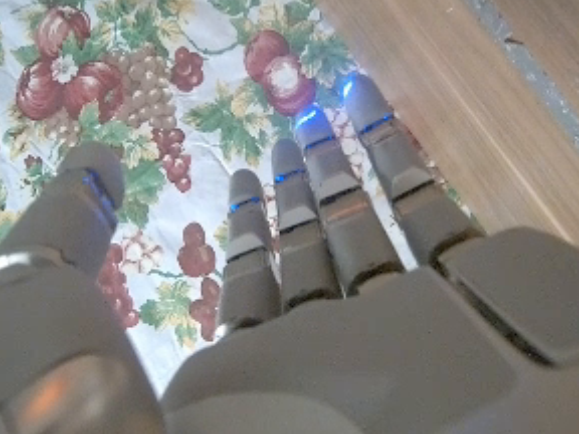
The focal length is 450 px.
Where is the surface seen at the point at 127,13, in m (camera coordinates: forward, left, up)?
(0.510, 0.187, 0.217)

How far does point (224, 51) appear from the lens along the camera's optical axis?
50.3cm

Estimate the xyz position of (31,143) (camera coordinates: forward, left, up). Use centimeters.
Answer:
(51.6, 29.7, 7.9)

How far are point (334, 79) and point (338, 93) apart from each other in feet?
0.051

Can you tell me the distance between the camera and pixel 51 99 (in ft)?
1.690

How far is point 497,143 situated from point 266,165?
0.248m

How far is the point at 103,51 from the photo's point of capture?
1.678 feet

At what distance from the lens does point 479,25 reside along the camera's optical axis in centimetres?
24.8

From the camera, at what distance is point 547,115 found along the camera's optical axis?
24.9 centimetres

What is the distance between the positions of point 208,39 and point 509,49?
35.5 centimetres

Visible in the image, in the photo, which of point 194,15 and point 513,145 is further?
point 194,15

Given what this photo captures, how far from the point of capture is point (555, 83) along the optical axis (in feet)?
0.740

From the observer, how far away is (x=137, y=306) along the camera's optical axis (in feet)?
1.661

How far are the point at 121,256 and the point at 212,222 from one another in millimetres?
108

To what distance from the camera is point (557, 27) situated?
0.647 feet

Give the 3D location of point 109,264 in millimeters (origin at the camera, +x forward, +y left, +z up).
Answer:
(509, 201, -47)

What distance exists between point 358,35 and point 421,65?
10.4cm

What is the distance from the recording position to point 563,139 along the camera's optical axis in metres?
0.251

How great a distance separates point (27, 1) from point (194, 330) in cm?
40.2
